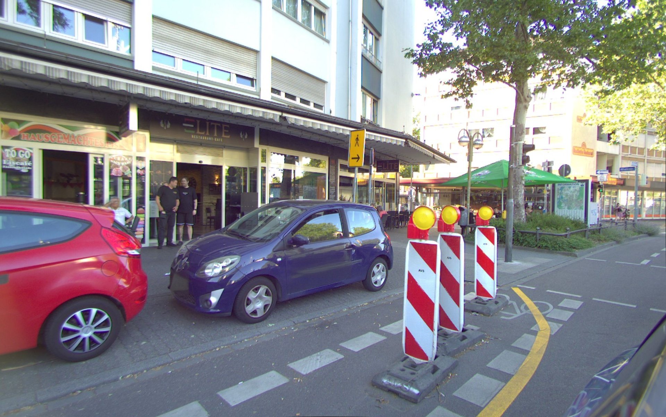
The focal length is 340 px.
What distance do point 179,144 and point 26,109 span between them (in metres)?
3.42

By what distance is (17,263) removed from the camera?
2848 mm

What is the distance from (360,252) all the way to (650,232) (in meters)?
17.4

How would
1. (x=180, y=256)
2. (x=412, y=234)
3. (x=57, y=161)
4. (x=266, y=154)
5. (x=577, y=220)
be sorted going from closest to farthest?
1. (x=412, y=234)
2. (x=180, y=256)
3. (x=266, y=154)
4. (x=57, y=161)
5. (x=577, y=220)

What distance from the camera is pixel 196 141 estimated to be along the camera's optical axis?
10.2m

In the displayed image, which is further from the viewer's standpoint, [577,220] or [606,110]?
[606,110]

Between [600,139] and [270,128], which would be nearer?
[270,128]

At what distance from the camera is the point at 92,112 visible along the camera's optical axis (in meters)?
7.92

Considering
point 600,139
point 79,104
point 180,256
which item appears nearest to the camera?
point 180,256

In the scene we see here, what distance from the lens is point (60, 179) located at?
12012mm

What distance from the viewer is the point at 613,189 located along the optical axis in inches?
1280

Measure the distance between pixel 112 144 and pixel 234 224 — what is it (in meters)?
4.97

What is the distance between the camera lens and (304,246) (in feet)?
15.6

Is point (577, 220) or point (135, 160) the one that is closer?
point (135, 160)

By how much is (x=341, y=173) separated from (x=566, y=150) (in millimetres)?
24389

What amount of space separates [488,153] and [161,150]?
97.7ft

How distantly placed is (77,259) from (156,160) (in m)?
7.05

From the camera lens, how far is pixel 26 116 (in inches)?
283

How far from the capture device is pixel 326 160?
1348 cm

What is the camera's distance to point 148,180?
28.7 feet

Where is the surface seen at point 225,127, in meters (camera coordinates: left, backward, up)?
(3.00, -10.06, 2.15)

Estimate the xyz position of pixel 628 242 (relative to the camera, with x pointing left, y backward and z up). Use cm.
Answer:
(-1096, -1261, -132)

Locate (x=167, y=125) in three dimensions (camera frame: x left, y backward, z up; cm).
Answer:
(420, -899, 199)
